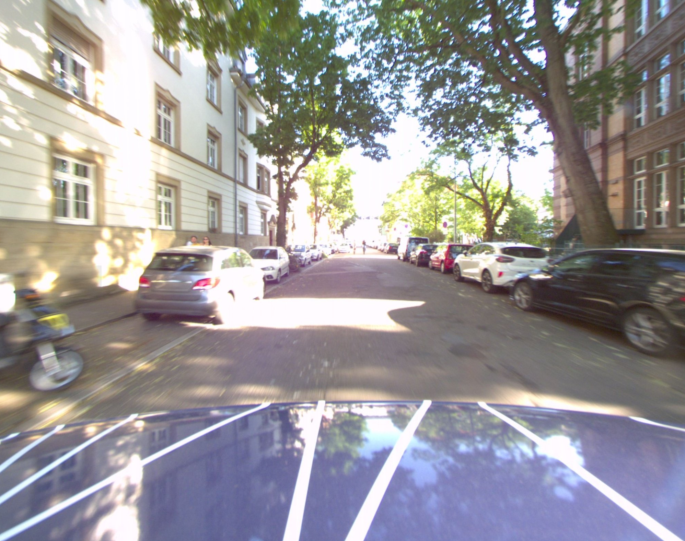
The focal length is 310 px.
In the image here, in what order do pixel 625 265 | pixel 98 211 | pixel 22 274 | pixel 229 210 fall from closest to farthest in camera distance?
pixel 625 265
pixel 22 274
pixel 98 211
pixel 229 210

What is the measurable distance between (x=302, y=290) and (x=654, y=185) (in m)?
16.8

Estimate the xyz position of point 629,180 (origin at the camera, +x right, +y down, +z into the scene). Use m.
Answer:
(14.28, -4.55, 16.37)

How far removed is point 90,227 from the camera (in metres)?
7.91

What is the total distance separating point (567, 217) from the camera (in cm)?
2255

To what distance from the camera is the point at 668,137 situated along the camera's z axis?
1382 centimetres

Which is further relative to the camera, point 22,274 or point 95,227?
point 95,227

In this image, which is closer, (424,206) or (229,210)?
(229,210)

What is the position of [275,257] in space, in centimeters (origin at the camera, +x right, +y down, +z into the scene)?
(-287, -54, 1287)

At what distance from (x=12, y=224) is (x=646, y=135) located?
76.7ft

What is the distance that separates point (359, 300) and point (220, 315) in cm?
395

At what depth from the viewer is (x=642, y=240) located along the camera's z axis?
15.7 meters

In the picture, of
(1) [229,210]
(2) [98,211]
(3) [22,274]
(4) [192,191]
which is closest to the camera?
(3) [22,274]

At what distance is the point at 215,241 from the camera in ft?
48.3

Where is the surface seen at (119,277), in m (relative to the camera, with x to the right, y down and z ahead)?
(-6.54, 0.20, 8.73)

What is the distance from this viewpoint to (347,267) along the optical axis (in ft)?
60.2

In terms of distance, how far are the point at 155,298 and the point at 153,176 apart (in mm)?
6611

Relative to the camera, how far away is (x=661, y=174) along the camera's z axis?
16080 millimetres

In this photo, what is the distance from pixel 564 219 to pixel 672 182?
370 inches

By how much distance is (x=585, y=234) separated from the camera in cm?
1174

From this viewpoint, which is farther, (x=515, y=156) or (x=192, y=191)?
(x=515, y=156)

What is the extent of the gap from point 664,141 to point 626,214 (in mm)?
3780

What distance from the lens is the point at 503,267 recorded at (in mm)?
9019
